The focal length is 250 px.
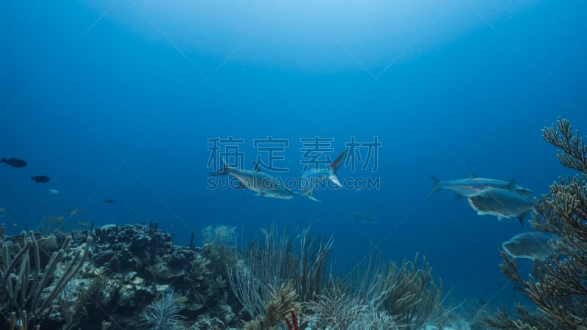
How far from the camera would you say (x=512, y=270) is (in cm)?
365

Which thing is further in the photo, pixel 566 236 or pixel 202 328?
pixel 202 328

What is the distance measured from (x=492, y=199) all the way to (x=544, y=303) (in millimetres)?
2795

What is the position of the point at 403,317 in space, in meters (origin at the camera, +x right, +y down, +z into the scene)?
(1.86, 2.58, 4.30)

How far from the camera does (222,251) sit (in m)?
6.20

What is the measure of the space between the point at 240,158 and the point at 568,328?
9582 millimetres

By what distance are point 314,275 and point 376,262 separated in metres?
1.22

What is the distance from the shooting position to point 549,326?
8.92ft

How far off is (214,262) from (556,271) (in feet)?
19.2

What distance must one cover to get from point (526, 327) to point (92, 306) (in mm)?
5528

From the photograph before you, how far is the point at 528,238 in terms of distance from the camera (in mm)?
4590

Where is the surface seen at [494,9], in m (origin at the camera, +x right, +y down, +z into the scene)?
(21.55, -16.61, 27.11)

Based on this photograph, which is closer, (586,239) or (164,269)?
(586,239)

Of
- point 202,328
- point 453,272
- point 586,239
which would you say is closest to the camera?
point 586,239

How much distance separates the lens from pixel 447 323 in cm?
837

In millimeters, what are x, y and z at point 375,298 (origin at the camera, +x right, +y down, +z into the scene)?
(1257, 2058, 3893)

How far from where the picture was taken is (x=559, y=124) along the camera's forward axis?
3.27 m

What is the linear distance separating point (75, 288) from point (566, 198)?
662 cm

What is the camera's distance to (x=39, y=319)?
11.0 ft

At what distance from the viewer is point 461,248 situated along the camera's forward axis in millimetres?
54688

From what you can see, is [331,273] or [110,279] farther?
[110,279]

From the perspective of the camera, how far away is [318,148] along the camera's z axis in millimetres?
10750

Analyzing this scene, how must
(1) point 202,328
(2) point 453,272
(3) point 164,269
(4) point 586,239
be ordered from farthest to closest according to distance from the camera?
(2) point 453,272 → (3) point 164,269 → (1) point 202,328 → (4) point 586,239
